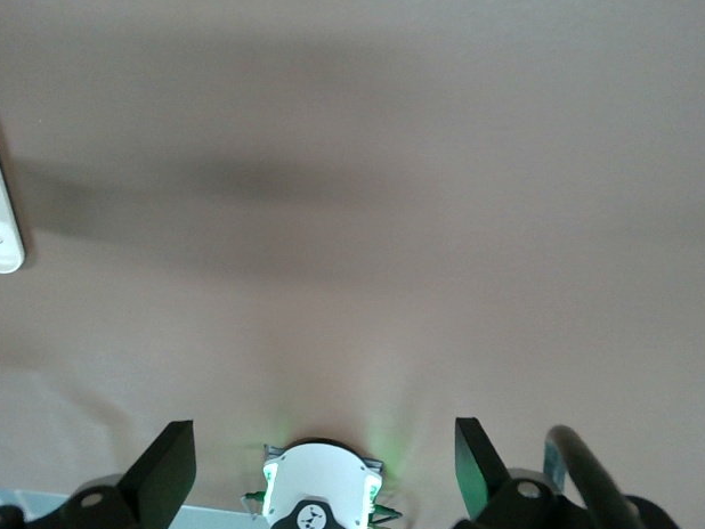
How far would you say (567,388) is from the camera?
22.51 inches

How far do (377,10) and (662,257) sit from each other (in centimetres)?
38.5

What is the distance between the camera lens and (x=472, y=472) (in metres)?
0.12

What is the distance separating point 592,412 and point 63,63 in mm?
741

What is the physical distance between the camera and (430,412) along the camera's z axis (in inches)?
24.40

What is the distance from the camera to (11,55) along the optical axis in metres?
0.43

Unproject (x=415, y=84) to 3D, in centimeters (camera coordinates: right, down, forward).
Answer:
(5.8, -16.5, 40.5)

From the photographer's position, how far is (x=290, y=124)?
0.43m

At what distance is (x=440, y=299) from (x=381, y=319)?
7.8 centimetres

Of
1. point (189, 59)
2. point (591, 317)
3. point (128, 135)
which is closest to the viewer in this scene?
point (189, 59)

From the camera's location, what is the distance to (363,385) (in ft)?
1.99

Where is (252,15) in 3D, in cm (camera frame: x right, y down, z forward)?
(-8.8, -22.1, 38.9)

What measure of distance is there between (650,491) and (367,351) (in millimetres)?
498

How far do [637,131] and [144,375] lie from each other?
0.68 metres

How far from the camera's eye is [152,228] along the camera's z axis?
1.678 ft

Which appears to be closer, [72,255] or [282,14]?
[282,14]

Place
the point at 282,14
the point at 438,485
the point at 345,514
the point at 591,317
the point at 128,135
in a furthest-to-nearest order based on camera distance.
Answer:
the point at 438,485 > the point at 345,514 > the point at 591,317 > the point at 128,135 > the point at 282,14

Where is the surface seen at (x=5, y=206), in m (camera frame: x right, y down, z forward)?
(-0.400, -0.066, 0.505)

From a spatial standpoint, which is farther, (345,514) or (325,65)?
(345,514)

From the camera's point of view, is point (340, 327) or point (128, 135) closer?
point (128, 135)

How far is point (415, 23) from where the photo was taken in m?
0.38

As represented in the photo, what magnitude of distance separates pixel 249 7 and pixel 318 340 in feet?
1.24

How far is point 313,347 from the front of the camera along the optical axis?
579 mm
